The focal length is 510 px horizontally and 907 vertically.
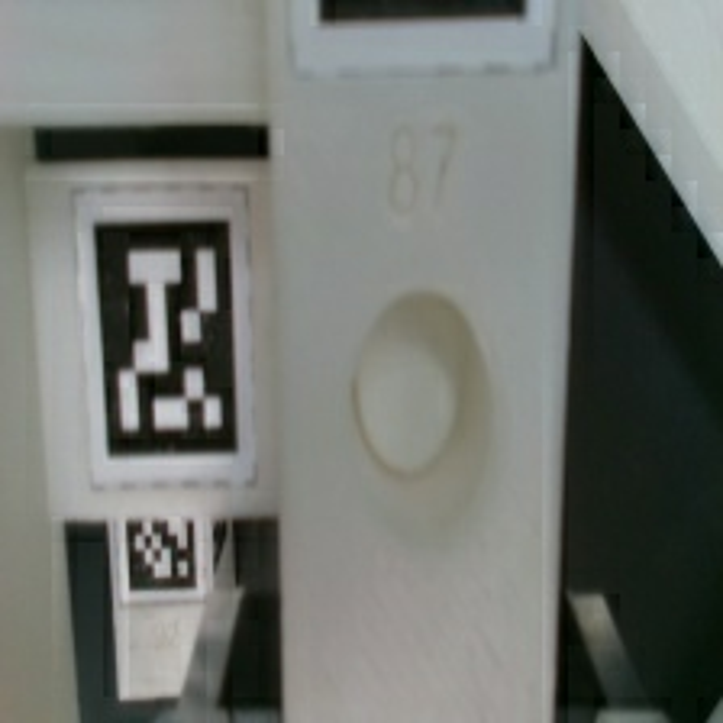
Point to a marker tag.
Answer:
(162,308)

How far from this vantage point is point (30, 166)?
7.3 cm

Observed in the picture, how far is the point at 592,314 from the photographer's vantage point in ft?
0.56

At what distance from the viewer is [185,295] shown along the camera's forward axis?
7.3 cm

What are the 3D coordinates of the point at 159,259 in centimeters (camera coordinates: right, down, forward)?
(-2.9, -0.8, 7.2)

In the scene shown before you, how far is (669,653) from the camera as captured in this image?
0.18m

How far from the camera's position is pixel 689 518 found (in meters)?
0.18

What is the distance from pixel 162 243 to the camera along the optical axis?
72mm

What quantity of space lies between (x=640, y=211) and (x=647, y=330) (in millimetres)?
23

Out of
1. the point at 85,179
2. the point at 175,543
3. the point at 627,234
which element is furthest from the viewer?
the point at 627,234

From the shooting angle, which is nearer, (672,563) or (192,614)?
(192,614)

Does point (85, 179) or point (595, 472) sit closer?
point (85, 179)

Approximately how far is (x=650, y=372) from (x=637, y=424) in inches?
0.42

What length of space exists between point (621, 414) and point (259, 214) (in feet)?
0.48

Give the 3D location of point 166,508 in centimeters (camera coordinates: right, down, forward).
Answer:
(-3.0, 1.3, 7.6)

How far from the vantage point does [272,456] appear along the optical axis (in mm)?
76

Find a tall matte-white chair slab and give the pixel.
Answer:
(405, 388)

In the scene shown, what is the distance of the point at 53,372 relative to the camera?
75 mm

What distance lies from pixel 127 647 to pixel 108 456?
8.5cm
